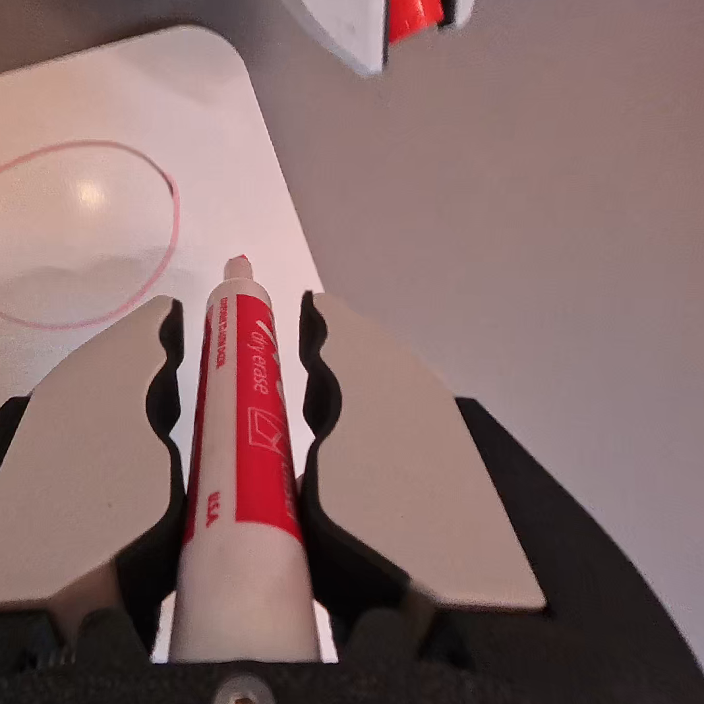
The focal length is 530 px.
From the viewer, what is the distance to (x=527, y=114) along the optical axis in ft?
0.771

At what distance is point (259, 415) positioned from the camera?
0.288 feet

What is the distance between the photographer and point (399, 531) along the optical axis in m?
0.074

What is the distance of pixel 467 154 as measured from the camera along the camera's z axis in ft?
0.736

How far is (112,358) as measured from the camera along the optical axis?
96 mm

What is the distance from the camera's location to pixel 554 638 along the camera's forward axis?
6.6 centimetres
